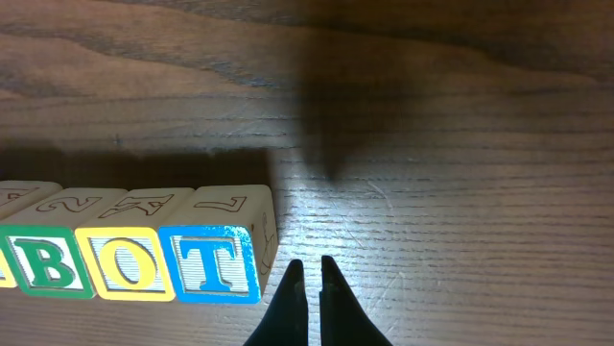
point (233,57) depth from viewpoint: 10.5 centimeters
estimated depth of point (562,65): 9.4 centimeters
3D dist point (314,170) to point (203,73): 5.2 centimeters
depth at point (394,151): 10.9 centimeters
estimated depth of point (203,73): 10.8 centimeters
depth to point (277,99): 10.8 centimeters
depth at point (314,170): 11.6 centimeters
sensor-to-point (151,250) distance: 10.0 centimeters
